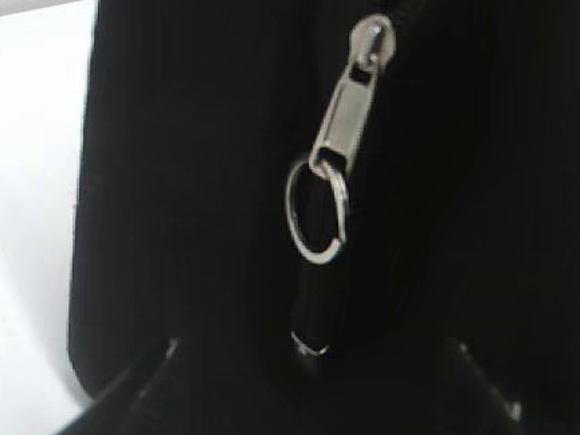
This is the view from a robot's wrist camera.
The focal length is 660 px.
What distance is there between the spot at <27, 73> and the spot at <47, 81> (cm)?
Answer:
Somewhere around 1.2 cm.
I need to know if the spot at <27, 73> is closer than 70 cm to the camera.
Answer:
Yes.
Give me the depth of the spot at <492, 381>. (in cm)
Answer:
The camera is 9.8 cm from the spot at <492, 381>.
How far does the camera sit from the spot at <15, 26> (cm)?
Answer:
37.7 cm from the camera.
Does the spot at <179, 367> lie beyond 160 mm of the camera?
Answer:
No.
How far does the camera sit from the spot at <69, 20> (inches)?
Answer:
Roughly 15.4 in.
